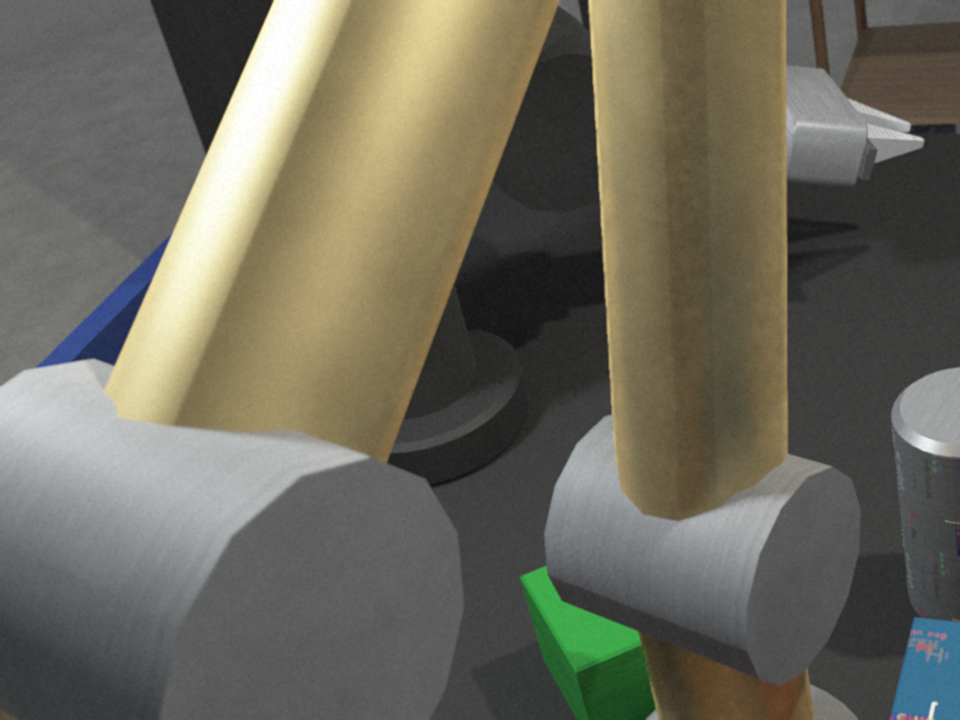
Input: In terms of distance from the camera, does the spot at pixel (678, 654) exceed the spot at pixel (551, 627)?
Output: no
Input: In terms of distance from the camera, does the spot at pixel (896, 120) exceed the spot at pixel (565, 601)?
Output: yes
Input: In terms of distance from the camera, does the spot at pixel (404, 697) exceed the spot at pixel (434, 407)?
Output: no
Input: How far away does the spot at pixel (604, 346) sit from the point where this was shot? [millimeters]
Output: about 1043 mm
